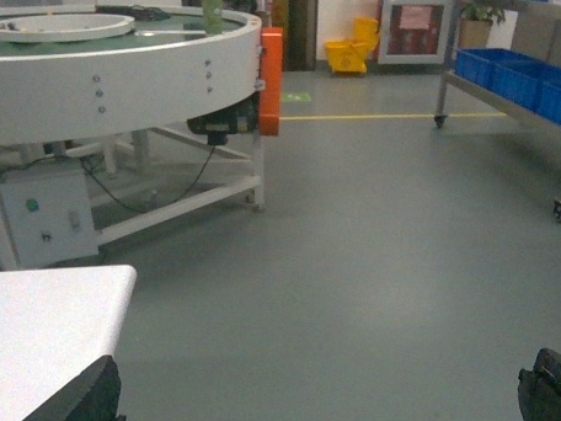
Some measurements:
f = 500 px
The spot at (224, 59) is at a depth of 179.3 cm.
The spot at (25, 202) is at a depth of 160.9 cm.
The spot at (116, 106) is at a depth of 155.3 cm.
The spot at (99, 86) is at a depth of 150.8 cm.
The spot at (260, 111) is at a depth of 210.7 cm.
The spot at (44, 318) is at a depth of 51.5 cm.
